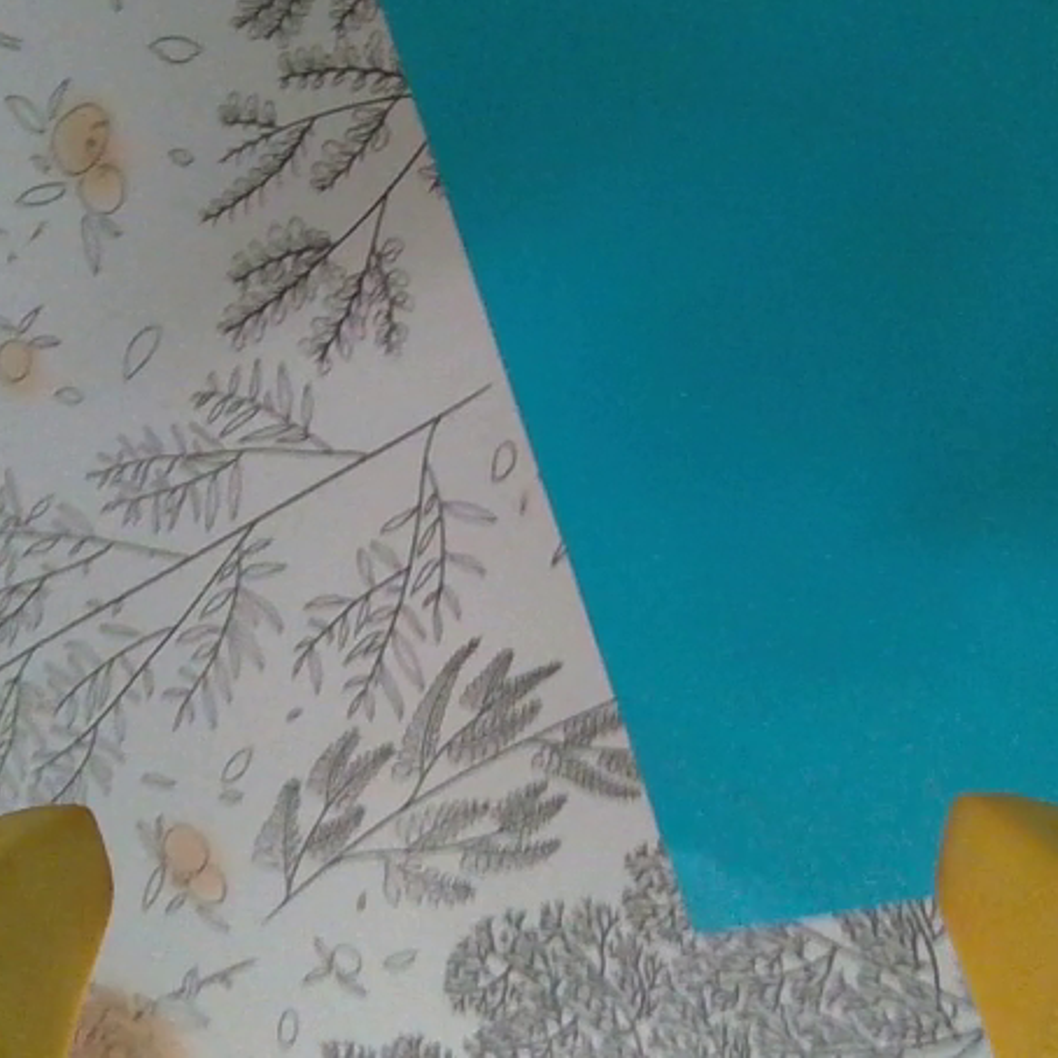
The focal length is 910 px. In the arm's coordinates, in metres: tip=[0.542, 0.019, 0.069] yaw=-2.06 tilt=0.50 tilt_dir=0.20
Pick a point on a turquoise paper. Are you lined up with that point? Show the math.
Turquoise paper: pixel (861, 236)
Going straight down, the gripper lands at: (624, 709)
Gap right in the image: about 0.034 m
Gap up in the image: about 0.068 m
Image right, in the arm's axes = (cos(yaw), sin(yaw)) = (cos(-2.06), sin(-2.06)) = (-0.470, -0.883)
Image up, in the arm's axes = (-sin(yaw), cos(yaw)) = (0.883, -0.470)
Move = gap right * image right + gap up * image up = 0.034 * (-0.470, -0.883) + 0.068 * (0.883, -0.470) = (0.044, -0.062) m
Target = tip + move = (0.542, 0.019) + (0.044, -0.062) = (0.586, -0.043) m
Distance to move = sqrt(0.044^2 + (-0.062)^2) = 0.076 m
Lined up (within 0.02 m)? 0.076 >= 0.02, so no
